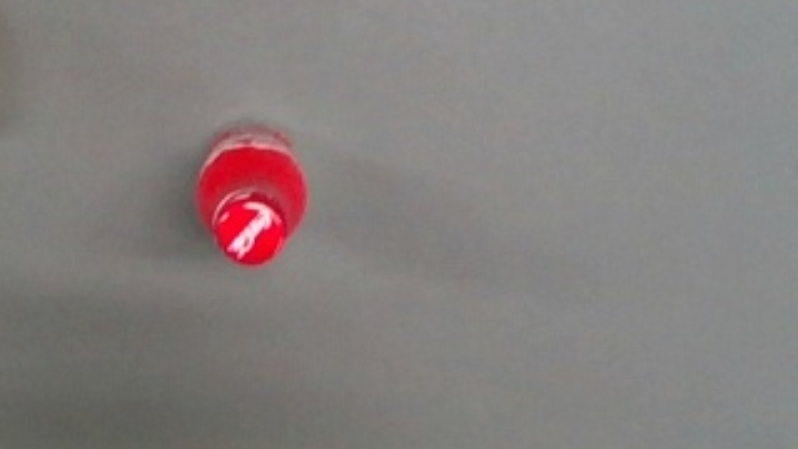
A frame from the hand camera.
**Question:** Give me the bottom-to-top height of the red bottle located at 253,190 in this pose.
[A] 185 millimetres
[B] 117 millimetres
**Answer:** A

